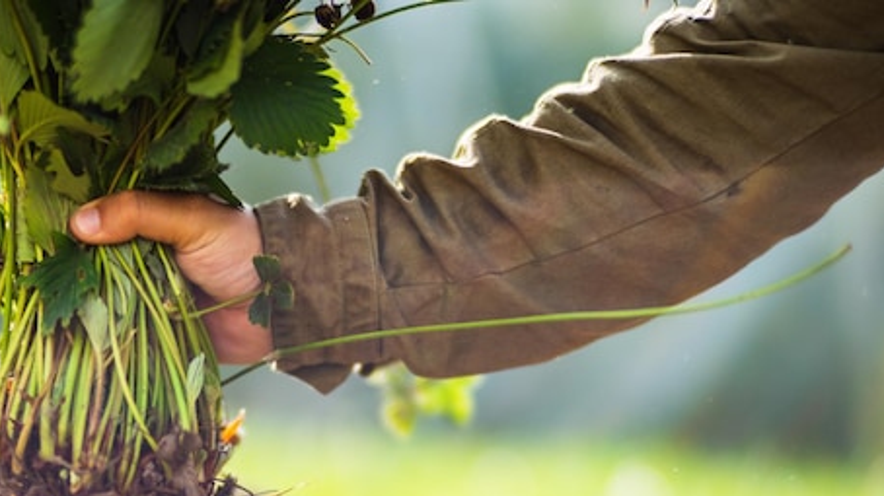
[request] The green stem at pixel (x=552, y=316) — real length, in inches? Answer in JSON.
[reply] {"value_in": 13.1}
